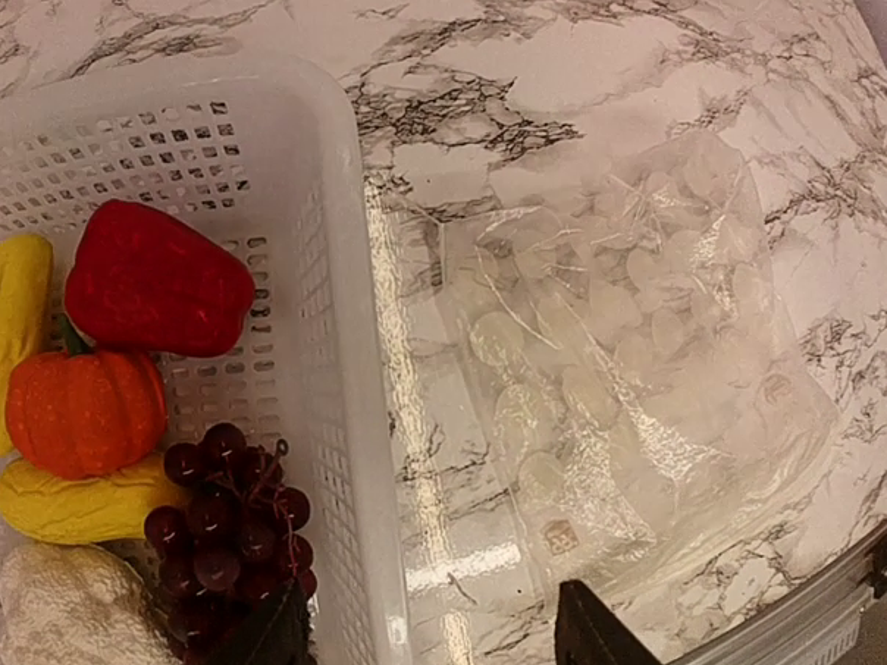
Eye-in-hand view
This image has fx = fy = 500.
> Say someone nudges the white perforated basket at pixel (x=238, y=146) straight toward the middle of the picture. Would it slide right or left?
right
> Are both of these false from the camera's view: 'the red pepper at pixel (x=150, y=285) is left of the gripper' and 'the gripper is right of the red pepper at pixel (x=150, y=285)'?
no
